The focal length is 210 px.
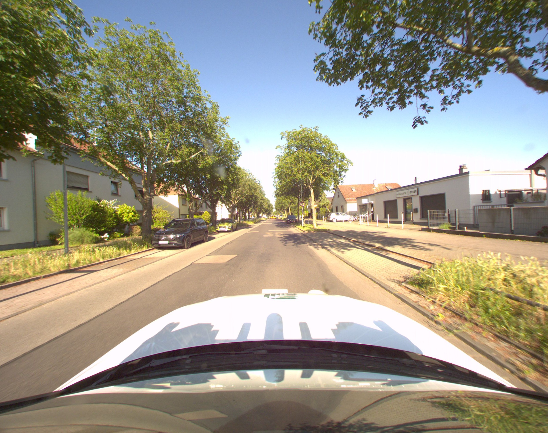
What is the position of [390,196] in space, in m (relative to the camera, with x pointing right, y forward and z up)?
(11.85, 21.62, 1.95)

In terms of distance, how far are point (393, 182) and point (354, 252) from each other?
36559 mm

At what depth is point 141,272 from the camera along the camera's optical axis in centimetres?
629

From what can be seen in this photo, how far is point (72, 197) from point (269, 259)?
52.9 feet

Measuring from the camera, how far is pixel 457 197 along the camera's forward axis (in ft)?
45.0

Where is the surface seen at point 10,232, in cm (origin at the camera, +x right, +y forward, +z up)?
(-1584, 1214, -100)

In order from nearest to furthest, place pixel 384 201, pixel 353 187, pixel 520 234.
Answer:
pixel 520 234 → pixel 384 201 → pixel 353 187

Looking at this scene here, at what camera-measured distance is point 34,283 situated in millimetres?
5479

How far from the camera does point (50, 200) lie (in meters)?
13.5

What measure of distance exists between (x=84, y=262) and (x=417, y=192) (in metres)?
21.6

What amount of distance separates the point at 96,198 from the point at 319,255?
21.0 meters

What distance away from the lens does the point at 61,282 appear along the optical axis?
5604 millimetres

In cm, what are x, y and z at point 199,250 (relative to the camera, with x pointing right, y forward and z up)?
(-393, 1021, -173)

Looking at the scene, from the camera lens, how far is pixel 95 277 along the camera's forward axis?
5968mm

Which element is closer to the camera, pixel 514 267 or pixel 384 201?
pixel 514 267

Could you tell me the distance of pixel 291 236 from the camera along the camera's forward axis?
49.8 ft

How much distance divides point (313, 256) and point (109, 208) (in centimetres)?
1799

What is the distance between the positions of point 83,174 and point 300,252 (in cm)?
1994

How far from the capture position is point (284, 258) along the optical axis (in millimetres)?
7323

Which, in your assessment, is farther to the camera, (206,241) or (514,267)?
(206,241)

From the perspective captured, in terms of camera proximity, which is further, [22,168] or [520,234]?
[22,168]

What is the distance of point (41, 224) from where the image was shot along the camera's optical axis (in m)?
13.9

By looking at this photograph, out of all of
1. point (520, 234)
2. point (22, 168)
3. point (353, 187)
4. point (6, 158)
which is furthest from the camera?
point (353, 187)
